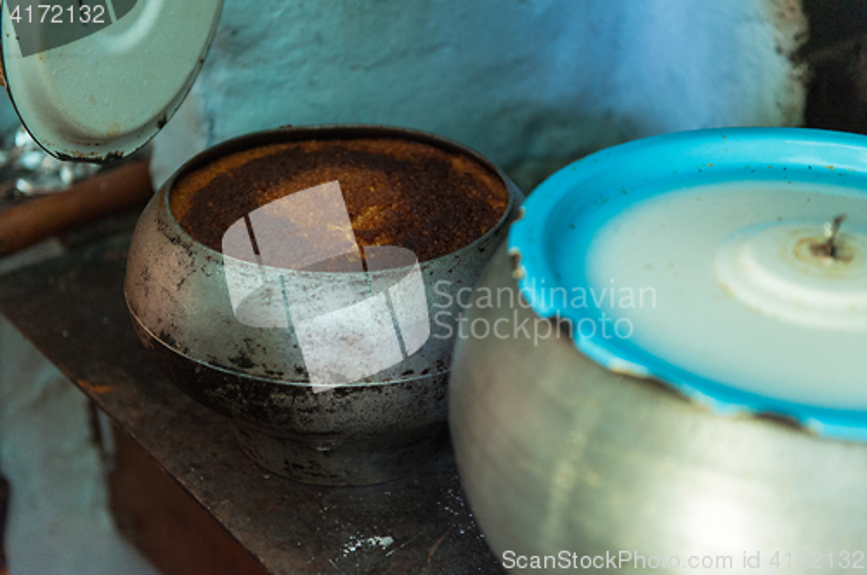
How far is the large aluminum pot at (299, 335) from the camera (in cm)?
103.1
